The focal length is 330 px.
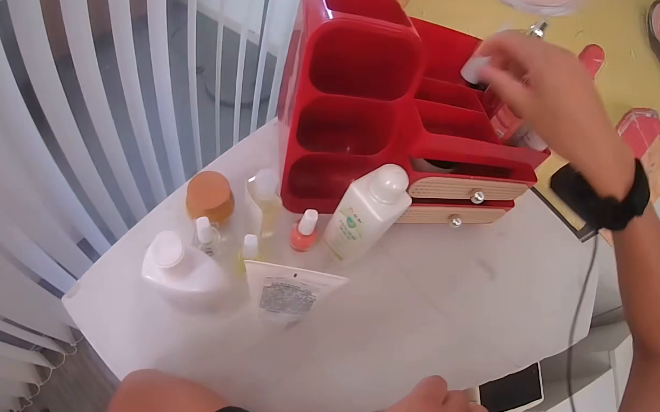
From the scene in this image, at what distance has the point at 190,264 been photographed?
0.24 meters

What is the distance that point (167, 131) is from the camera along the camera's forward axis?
731 millimetres

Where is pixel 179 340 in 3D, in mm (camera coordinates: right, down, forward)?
(-162, 141, 305)

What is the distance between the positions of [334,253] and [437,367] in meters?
0.20

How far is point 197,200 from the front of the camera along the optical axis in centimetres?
35.0

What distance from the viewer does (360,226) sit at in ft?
1.09

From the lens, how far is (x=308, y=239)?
1.309 ft

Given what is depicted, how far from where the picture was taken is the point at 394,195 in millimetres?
306

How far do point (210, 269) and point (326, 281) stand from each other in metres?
0.09

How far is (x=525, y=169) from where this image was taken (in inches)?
16.64

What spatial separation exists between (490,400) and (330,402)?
405 mm

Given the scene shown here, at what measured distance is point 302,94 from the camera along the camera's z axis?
315 millimetres

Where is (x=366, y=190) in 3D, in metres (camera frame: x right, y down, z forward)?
(0.035, -0.015, 0.310)

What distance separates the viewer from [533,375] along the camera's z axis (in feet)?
1.82

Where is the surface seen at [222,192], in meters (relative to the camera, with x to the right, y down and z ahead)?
(-0.120, -0.015, 0.355)
